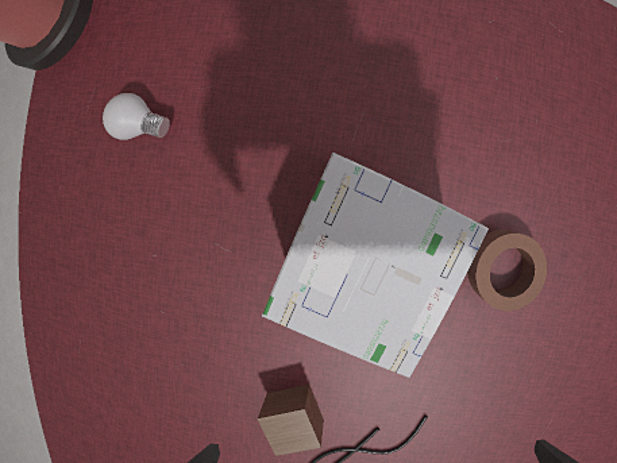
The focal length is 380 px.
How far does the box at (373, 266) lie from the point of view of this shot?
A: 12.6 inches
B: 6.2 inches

B: 6.2 inches

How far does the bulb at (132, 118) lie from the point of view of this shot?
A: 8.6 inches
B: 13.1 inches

A: 8.6 inches

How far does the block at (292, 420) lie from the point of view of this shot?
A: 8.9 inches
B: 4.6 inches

A: 8.9 inches

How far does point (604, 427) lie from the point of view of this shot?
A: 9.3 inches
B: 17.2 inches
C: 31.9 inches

A: 9.3 inches

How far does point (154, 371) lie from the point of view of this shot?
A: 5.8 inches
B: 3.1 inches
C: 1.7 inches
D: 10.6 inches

D: 10.6 inches

